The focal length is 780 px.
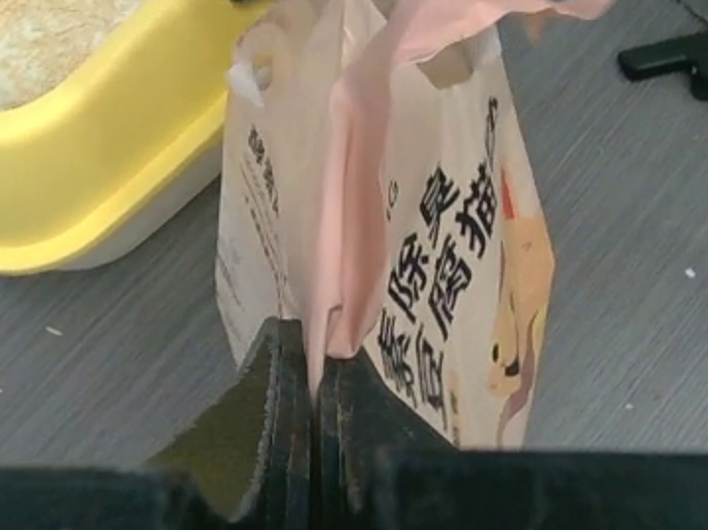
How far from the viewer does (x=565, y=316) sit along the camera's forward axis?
1.367 feet

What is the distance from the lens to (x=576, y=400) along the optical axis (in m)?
0.403

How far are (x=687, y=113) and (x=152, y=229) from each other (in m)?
0.314

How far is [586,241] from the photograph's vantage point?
0.429 m

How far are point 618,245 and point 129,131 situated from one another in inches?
10.39

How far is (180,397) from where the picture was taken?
0.426m

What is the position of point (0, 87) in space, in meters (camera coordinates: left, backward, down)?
(0.236, -0.504, -0.118)

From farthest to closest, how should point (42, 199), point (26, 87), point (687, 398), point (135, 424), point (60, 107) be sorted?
point (26, 87) → point (135, 424) → point (687, 398) → point (42, 199) → point (60, 107)

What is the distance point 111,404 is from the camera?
16.88 inches

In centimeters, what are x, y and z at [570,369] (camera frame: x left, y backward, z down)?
(-11.3, -40.8, 5.4)

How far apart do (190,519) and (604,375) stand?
1.302ft

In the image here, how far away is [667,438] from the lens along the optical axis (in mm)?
392

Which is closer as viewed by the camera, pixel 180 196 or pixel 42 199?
pixel 42 199

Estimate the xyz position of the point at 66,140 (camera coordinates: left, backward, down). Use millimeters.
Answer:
(127, -337, -55)

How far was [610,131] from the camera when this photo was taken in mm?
449

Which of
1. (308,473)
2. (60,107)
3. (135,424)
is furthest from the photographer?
(135,424)

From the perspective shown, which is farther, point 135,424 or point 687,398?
point 135,424

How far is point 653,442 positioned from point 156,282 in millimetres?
282

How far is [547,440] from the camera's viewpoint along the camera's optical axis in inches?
15.64

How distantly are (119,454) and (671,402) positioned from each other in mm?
291

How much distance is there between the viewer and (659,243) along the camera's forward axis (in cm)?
42.4

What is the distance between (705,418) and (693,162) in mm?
142

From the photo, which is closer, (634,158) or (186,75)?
(186,75)
